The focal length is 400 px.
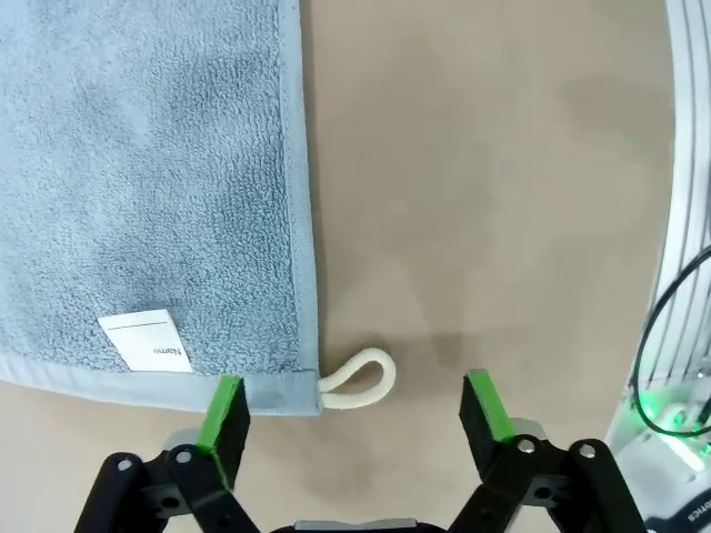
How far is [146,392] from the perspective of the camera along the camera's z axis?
0.527 ft

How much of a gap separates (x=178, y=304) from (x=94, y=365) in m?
0.060

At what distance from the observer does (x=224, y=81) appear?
0.403 ft

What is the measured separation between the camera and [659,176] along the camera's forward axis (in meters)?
0.132

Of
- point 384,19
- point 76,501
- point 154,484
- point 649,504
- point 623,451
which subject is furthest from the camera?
point 623,451

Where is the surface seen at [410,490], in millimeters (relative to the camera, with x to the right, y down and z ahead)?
(28, 107, 179)

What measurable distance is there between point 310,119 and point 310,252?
46 millimetres

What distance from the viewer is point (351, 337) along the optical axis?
0.500 ft

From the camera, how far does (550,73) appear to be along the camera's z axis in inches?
4.80

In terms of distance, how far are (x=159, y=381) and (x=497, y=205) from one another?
6.13 inches

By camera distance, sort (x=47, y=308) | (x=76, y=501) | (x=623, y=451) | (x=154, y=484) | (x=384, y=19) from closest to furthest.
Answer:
1. (x=154, y=484)
2. (x=384, y=19)
3. (x=47, y=308)
4. (x=76, y=501)
5. (x=623, y=451)

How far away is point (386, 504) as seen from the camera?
0.182 meters

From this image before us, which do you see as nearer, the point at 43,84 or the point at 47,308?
the point at 43,84

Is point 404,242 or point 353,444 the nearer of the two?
point 404,242

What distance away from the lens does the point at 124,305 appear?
14.8cm

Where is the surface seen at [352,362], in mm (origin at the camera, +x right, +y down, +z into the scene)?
(-1, 34, 153)

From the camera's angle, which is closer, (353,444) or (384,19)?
(384,19)

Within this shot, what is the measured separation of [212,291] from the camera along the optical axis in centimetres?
14.6

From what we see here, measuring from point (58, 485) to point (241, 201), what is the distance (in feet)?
0.769

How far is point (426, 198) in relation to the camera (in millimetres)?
136

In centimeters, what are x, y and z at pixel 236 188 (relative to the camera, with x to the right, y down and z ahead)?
(-4.1, -3.0, 13.4)

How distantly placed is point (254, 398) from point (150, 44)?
0.477ft

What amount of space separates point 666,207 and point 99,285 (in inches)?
9.62
